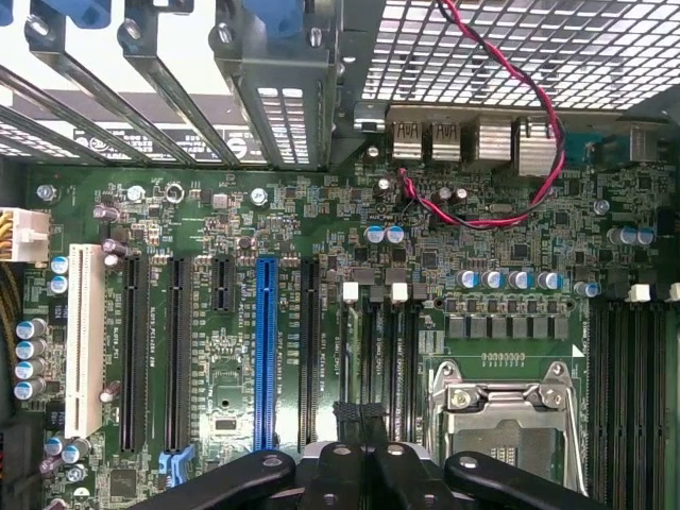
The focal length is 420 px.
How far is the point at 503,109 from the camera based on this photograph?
6.83 inches

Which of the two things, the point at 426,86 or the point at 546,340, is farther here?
the point at 546,340

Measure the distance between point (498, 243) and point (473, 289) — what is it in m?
0.03

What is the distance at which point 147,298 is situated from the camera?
0.653 ft

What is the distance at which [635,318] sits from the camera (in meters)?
0.21

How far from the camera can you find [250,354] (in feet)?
0.66

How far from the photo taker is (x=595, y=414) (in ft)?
0.68

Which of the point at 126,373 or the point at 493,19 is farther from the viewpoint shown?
the point at 126,373

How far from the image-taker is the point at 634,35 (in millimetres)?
117

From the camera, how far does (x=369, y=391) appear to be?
20.3cm

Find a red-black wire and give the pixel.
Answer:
(548, 107)

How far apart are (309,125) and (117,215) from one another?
0.12 meters

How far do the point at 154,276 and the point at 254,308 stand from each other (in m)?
0.05

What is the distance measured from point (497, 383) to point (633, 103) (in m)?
0.14

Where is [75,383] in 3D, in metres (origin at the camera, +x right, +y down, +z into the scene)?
(-0.118, 0.055, 0.185)

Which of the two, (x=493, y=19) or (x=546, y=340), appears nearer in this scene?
(x=493, y=19)

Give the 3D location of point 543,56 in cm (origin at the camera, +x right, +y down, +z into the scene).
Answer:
(6.4, -6.4, 13.0)

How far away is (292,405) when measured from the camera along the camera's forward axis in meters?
0.20
